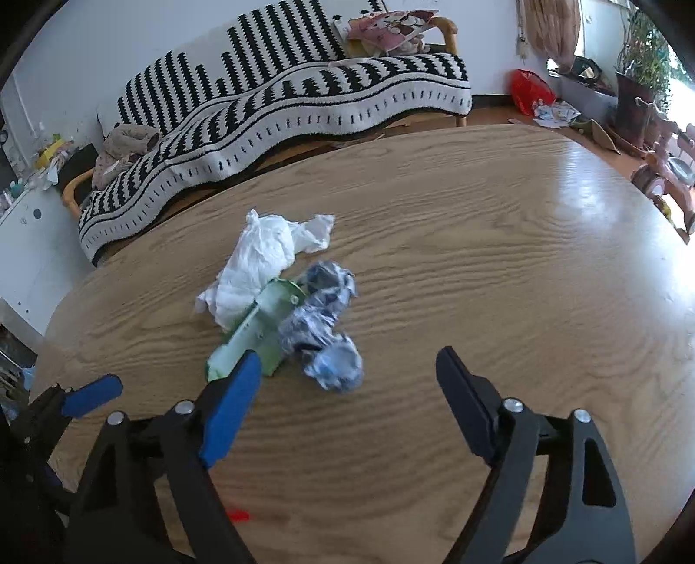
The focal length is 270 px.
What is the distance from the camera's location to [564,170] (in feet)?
0.697

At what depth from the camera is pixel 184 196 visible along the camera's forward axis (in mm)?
723

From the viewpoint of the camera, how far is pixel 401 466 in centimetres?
10.8

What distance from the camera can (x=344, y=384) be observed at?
0.421 feet

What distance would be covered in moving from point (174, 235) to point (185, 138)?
2.016ft

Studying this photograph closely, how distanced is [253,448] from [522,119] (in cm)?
202.2

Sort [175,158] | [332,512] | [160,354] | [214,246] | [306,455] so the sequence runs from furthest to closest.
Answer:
[175,158] > [214,246] > [160,354] > [306,455] > [332,512]

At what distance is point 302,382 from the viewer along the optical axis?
14.8 centimetres

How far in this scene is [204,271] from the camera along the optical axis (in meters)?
0.232

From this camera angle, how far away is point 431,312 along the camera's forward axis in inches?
6.17

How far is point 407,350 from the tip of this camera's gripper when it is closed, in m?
0.036

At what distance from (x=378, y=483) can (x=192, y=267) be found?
253 millimetres

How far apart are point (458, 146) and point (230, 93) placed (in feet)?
3.717

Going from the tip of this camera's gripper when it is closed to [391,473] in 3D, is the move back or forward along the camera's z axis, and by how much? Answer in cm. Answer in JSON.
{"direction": "back", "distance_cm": 2.2}

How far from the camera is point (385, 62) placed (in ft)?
2.032

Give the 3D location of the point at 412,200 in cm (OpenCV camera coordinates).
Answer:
(5.6, -7.4, 22.4)

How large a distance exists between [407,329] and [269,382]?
0.298 feet

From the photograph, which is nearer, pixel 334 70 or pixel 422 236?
pixel 422 236

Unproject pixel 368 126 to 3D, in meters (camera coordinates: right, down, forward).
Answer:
(0.058, -0.483, 0.713)

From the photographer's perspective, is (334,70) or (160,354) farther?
(334,70)

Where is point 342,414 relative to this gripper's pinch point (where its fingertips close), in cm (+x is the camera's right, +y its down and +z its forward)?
(-0.4, 3.4, 0.2)

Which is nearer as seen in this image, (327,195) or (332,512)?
(332,512)

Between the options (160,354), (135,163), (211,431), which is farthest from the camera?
(135,163)

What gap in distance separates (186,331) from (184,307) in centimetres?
2.9

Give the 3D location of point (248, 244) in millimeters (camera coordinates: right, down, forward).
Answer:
(-75, -30, 186)

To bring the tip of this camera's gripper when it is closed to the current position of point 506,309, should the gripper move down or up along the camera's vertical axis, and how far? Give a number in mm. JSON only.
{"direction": "up", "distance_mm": 21}

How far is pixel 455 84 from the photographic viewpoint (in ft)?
2.099
